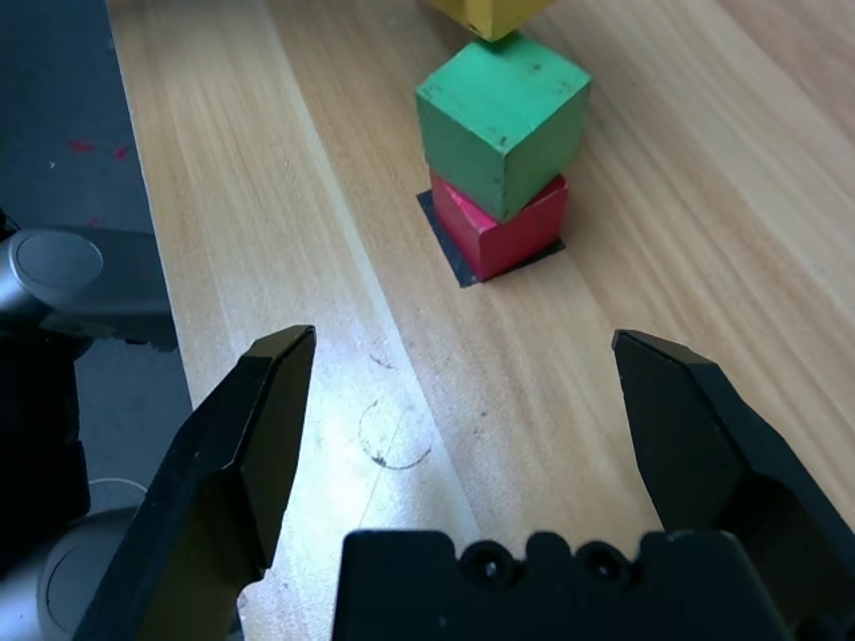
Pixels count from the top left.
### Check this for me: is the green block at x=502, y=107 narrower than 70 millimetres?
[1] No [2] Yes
2

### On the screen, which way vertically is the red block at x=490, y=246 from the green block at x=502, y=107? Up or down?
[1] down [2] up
1

